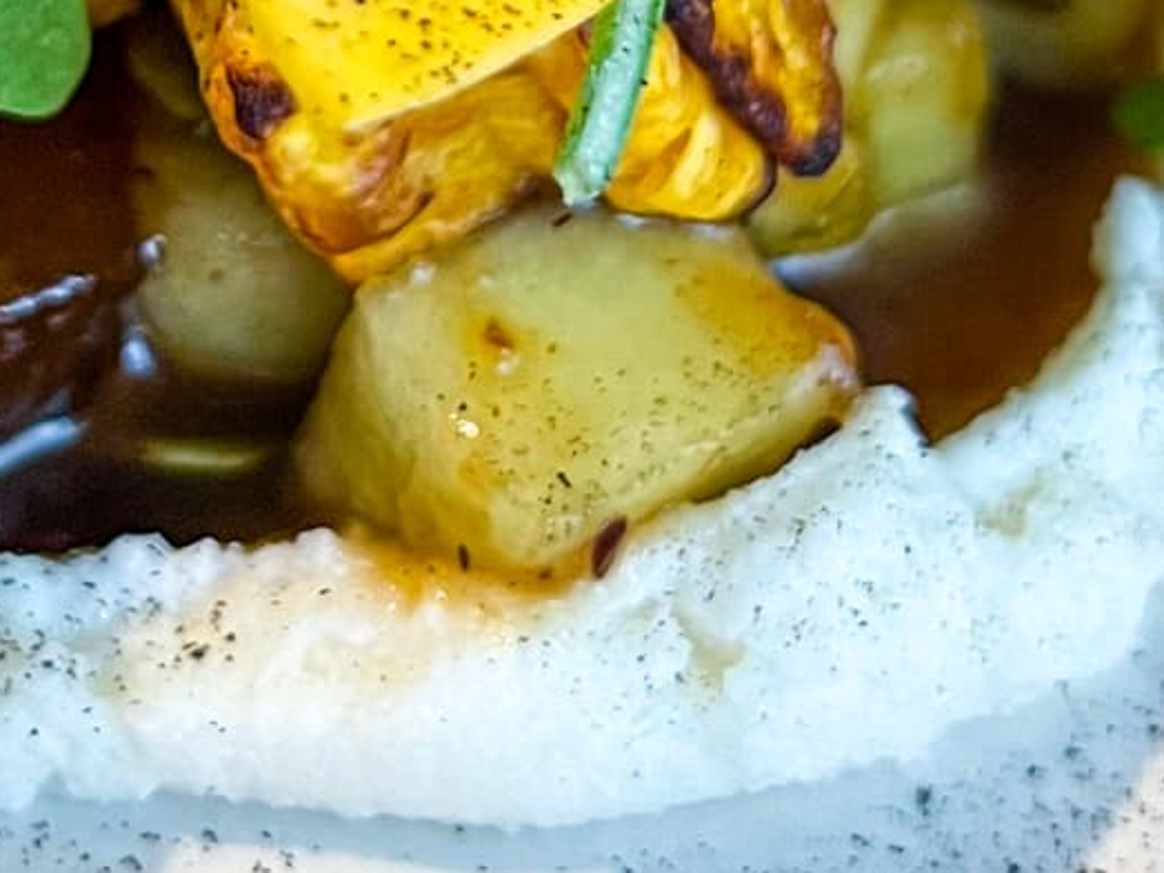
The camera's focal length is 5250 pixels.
How far back from the lens is the diced potato cube at 565,387? Roughly is fine. Reply in plain English.
I'd say 23 cm.
